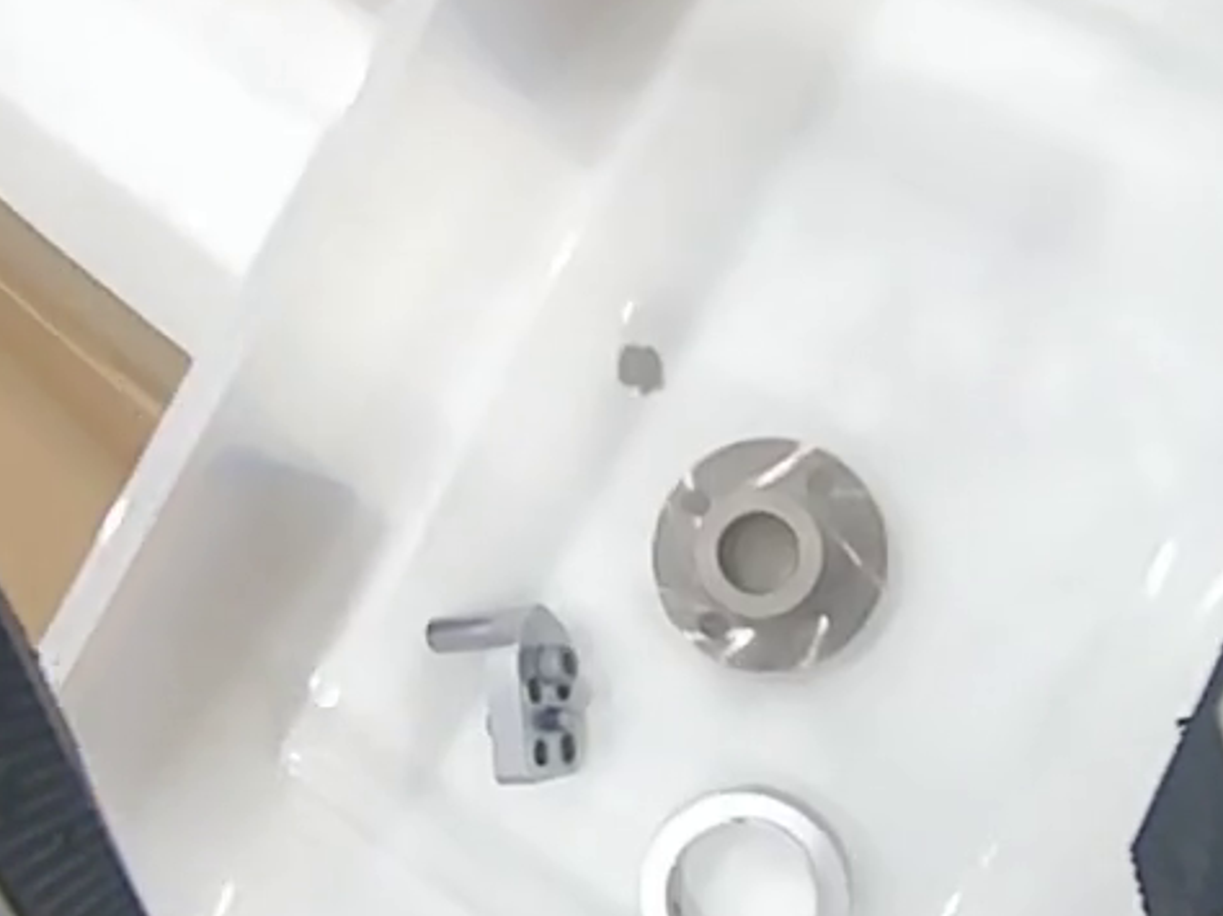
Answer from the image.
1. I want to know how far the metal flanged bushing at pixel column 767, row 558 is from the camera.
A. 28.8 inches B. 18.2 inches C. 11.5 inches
C
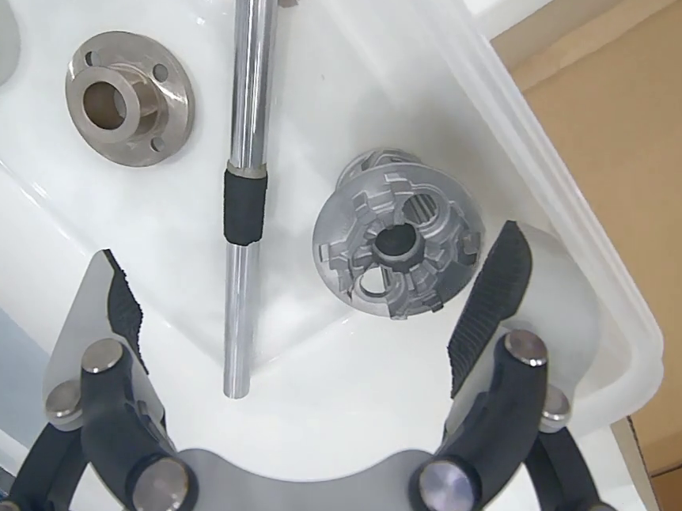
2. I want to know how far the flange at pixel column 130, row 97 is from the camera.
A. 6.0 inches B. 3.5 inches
A
